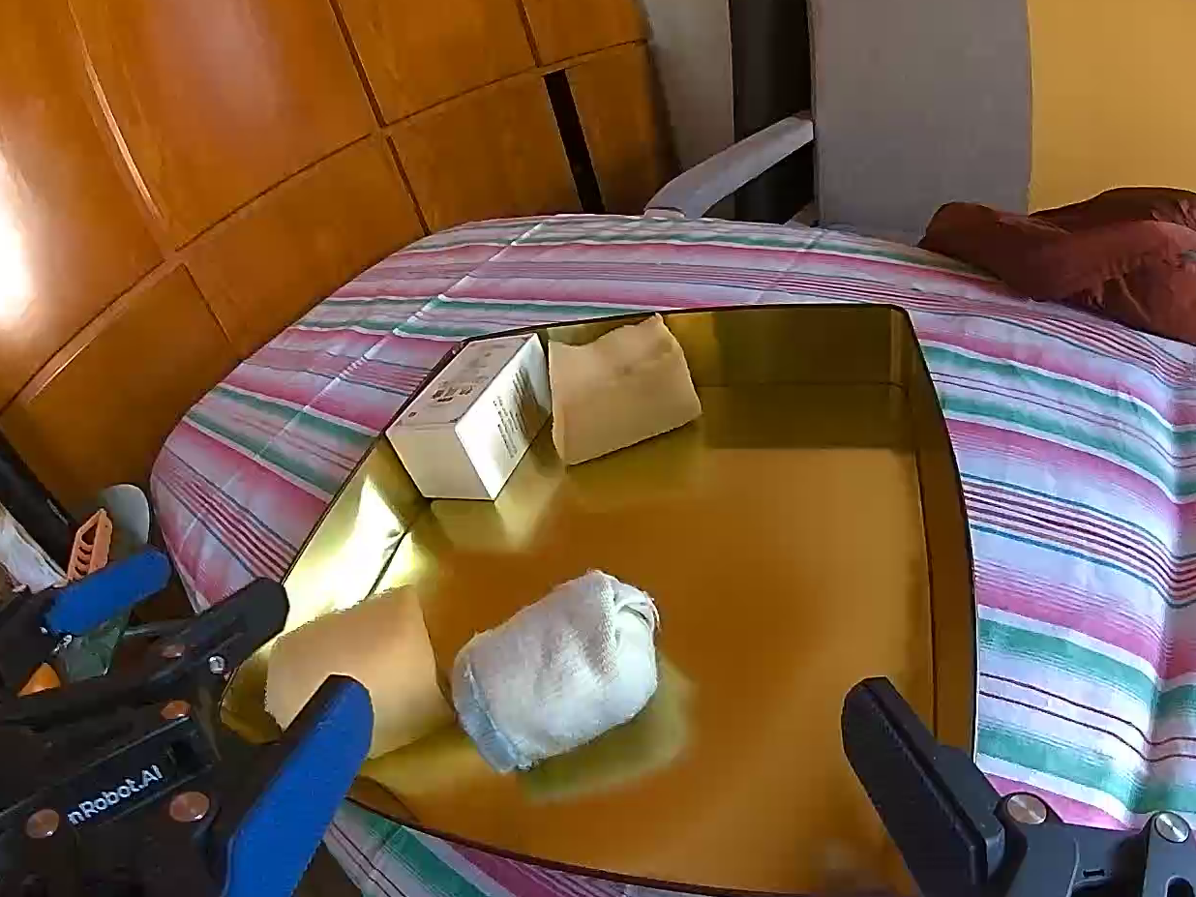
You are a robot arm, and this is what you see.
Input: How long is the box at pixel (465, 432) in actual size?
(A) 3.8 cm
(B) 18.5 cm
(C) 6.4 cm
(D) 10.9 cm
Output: (D)
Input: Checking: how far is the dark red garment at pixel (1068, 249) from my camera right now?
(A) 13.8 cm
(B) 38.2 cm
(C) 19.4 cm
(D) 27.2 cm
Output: (D)
